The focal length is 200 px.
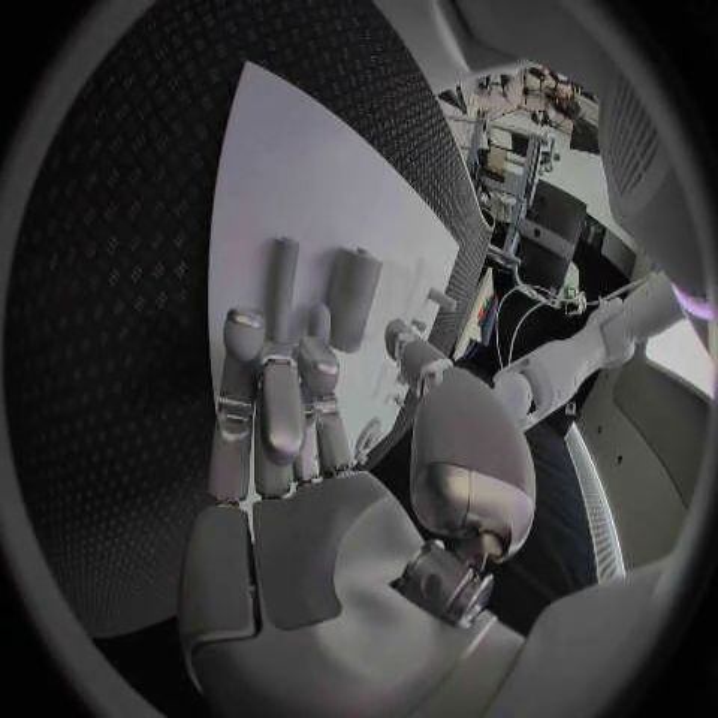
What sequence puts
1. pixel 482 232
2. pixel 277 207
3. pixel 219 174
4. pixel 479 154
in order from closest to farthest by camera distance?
pixel 219 174 → pixel 277 207 → pixel 482 232 → pixel 479 154

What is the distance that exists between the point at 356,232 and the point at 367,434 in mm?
263

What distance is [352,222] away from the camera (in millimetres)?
139

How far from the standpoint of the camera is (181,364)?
0.306 ft

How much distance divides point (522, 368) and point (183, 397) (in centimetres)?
50.9

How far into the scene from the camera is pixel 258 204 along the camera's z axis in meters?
0.088

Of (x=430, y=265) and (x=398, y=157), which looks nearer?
(x=398, y=157)

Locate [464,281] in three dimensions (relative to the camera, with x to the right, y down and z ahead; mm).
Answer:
(289, -160, 465)

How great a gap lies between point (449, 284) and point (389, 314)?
22.1cm

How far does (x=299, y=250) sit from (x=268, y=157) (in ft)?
0.166

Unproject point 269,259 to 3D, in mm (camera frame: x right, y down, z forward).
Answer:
(-50, -47, 107)

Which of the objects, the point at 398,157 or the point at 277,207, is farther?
the point at 398,157

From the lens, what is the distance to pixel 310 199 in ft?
0.355

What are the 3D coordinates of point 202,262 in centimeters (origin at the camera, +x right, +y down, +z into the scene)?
(-8.0, -4.0, 8.3)

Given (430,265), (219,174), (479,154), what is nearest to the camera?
(219,174)

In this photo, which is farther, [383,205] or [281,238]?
[383,205]

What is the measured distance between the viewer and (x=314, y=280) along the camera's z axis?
139mm

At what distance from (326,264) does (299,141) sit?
0.231 feet

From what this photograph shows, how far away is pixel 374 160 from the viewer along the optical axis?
5.01 inches

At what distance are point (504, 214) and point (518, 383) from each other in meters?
1.792

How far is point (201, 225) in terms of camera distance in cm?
7.5

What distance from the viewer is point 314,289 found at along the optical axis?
0.142 metres

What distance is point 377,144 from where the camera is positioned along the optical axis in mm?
123
